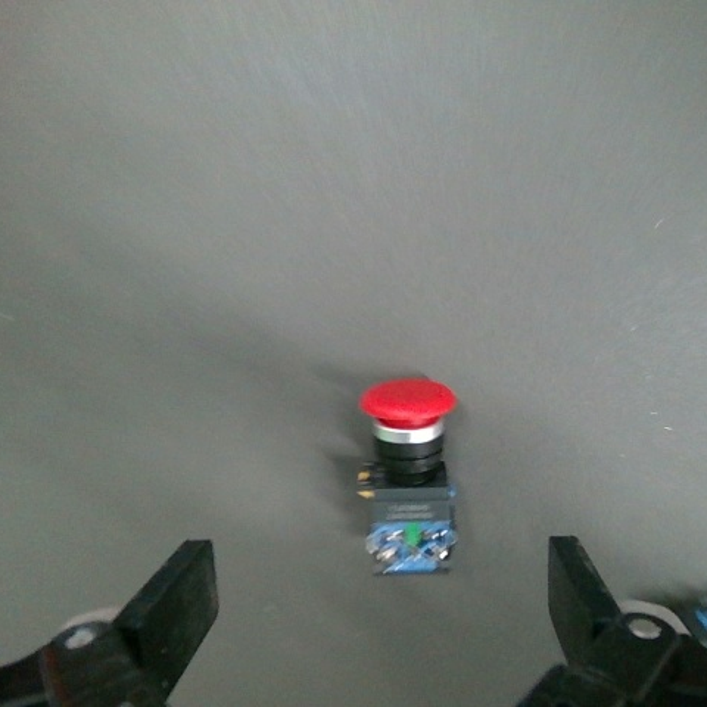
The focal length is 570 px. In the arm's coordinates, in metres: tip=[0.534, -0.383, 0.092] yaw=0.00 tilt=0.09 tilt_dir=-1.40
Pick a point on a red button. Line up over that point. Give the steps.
Red button: at (408, 480)
Where the gripper would land: (391, 484)
Gap right in the picture ≈ 0.007 m
Gap up in the picture ≈ 0.001 m
Picture right, in the arm's axes = (cos(yaw), sin(yaw)) = (cos(0.00), sin(0.00)) = (1.000, 0.000)
Picture up, in the arm's axes = (-sin(yaw), cos(yaw)) = (0.000, 1.000)
Move = gap right × picture right + gap up × picture up = 0.007 × (1.000, 0.000) + 0.001 × (0.000, 1.000) = (0.007, 0.001) m
Goal = tip + move = (0.534, -0.383) + (0.007, 0.001) = (0.541, -0.382) m
Length of the move = √(0.007² + 0.001²) = 0.007 m
Lined up to begin with (within 0.02 m)? 0.007 < 0.02, so yes
